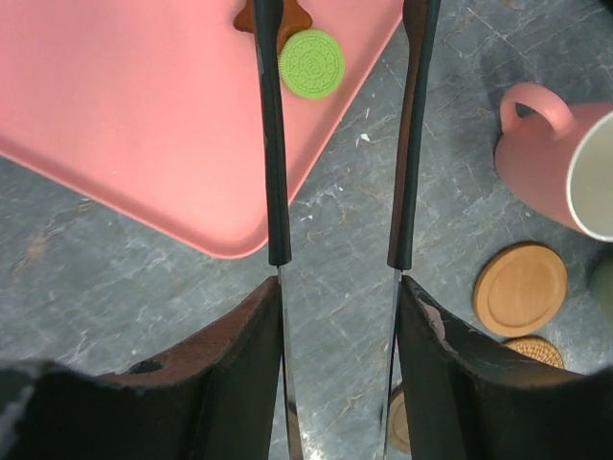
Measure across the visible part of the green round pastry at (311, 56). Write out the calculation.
Real span ≈ 4.3 cm
Opposite edges: (311, 30), (311, 98)
Apparent span = 98 - 30 = 68 px
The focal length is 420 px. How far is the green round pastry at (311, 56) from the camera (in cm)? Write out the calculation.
Distance from the camera = focal length * real span / apparent span = 420 * 4.3 / 68 = 26.6 cm
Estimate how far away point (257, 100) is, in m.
0.283
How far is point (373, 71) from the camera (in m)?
0.295
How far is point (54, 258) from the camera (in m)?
0.292
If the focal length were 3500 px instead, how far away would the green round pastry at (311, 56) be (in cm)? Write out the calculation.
Distance from the camera = focal length * real span / apparent span = 3500 * 4.3 / 68 = 221.3 cm
